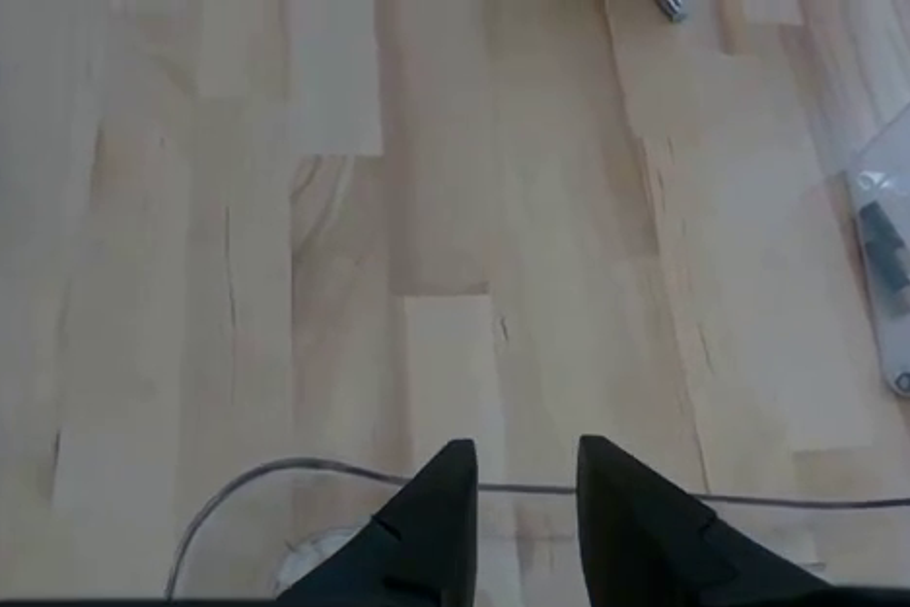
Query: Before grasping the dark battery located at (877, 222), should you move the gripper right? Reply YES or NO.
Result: YES.
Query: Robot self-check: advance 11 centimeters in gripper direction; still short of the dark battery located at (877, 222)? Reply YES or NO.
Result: YES.
